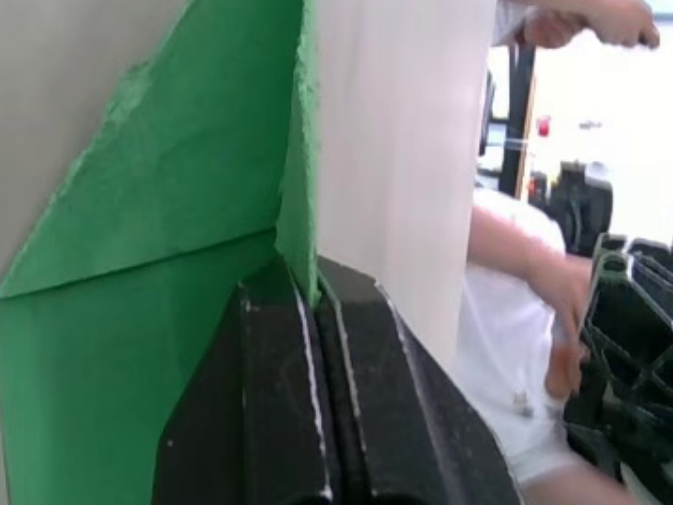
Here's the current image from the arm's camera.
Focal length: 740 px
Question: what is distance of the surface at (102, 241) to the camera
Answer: About 10.3 cm.

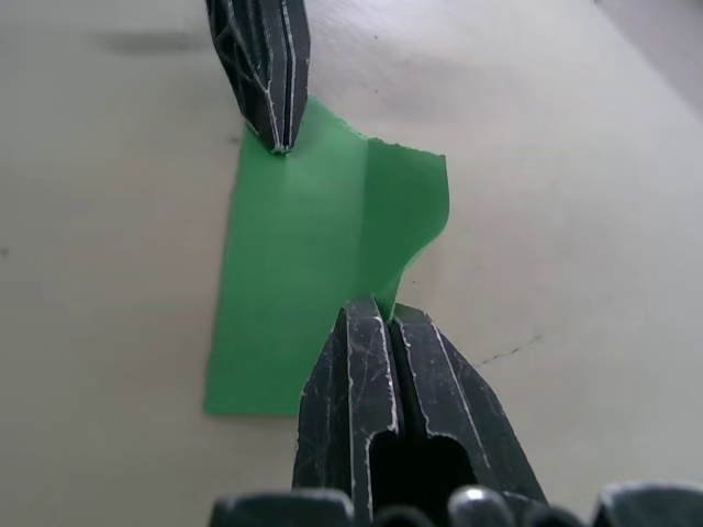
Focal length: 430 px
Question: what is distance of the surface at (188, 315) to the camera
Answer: About 10.8 cm.

